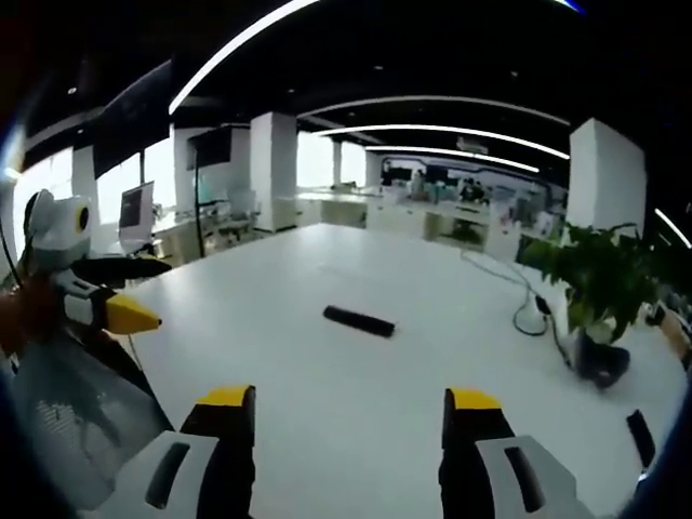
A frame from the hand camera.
Work out which of the spot at x=434, y=218 and the spot at x=373, y=360 is closer to the camera.
a: the spot at x=373, y=360
b: the spot at x=434, y=218
a
Estimate the extra distance from the camera to the spot at x=355, y=176 compared with the spot at x=371, y=226.
a: 1.07 m
b: 7.05 m
c: 2.01 m
d: 3.76 m
c
Check: the spot at x=248, y=211 nearer than 4 m to camera?
a: Yes
b: No
a
depth check: the spot at x=503, y=292 beyond the spot at x=519, y=277?
a: Yes
b: No
b
